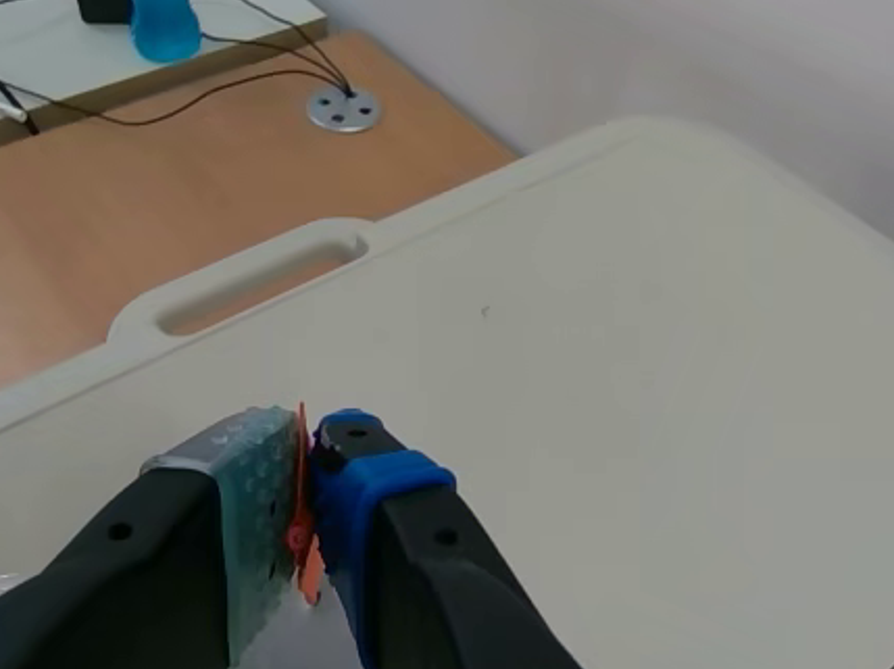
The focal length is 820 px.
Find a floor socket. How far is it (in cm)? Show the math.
Pixel: (342, 111)
Edges: (307, 109), (380, 109)
Apparent size = 380 − 307 = 73 px
True size ≈ 7.1 cm
Distance = focal length × true size ÷ apparent size = 820 × 7.1 ÷ 73 = 79.8 cm
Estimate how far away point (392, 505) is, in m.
0.099
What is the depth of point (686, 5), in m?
0.569
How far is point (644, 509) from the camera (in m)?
0.298
